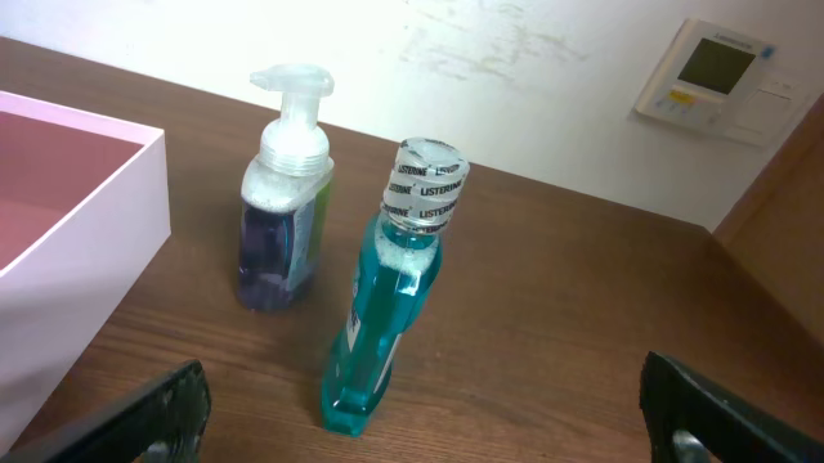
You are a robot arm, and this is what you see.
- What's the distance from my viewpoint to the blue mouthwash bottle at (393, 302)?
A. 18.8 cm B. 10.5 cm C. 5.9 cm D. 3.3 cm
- A
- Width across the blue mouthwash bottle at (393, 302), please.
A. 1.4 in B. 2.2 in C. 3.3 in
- A
